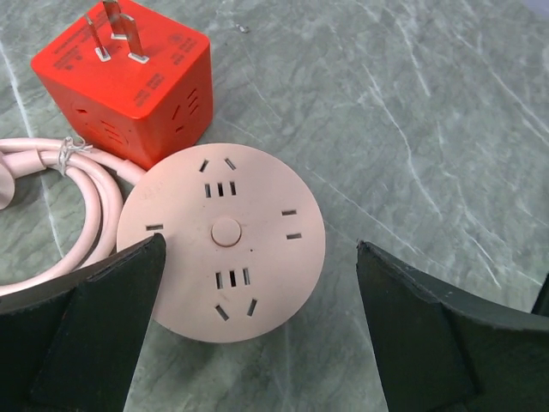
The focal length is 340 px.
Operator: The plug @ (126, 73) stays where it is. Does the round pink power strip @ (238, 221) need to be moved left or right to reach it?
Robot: Left.
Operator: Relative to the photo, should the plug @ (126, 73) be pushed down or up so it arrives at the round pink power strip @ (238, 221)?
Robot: Down.
